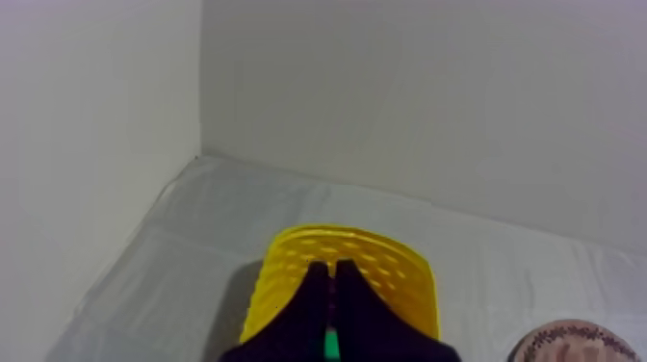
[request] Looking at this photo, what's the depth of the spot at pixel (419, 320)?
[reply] 0.400 metres
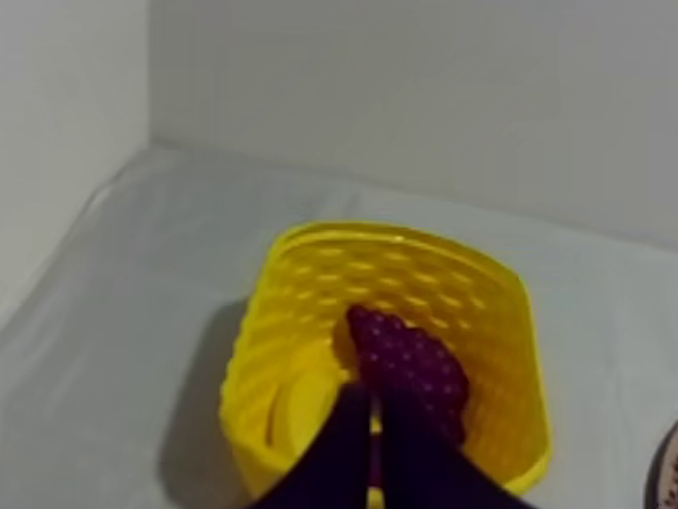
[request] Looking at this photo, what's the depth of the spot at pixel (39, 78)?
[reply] 0.505 metres
